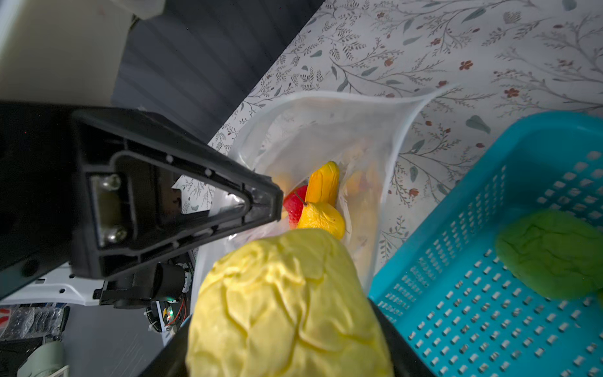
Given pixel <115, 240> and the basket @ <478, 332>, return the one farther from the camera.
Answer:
the basket @ <478, 332>
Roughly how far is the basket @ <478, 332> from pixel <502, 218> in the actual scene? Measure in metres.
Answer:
about 0.117 m
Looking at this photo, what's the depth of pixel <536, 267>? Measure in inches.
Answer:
about 7.7 in
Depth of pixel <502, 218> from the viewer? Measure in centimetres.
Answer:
about 26.1 cm
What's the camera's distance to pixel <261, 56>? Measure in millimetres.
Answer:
about 597 mm
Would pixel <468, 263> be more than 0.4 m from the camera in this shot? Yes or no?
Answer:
no
